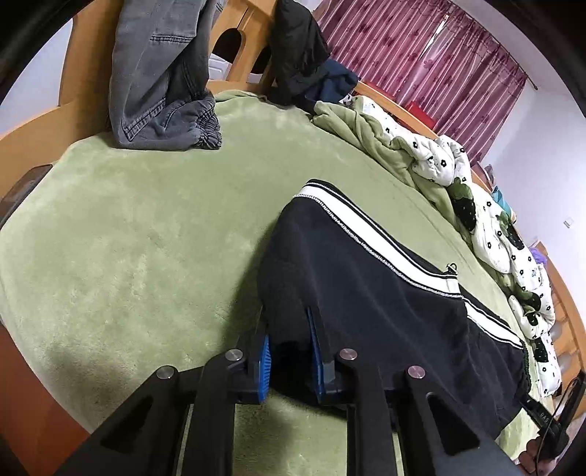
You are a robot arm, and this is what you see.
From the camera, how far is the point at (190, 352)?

11.9 centimeters

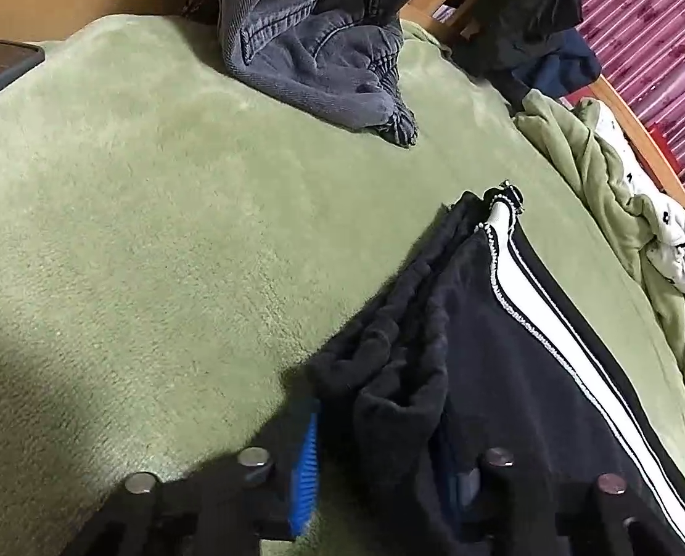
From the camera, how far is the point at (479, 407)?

14.2 centimeters

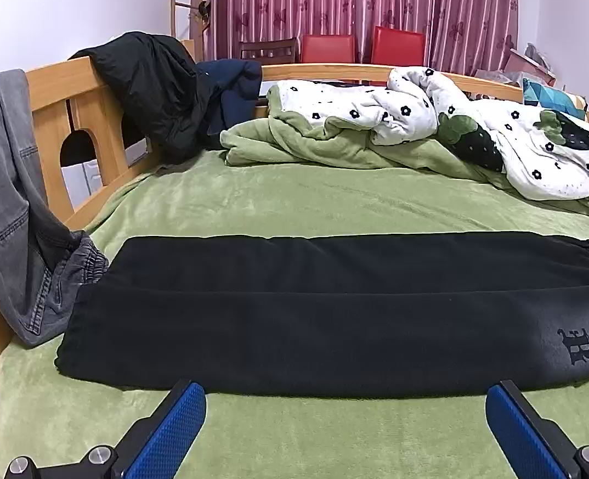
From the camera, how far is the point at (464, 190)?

74.2 centimeters

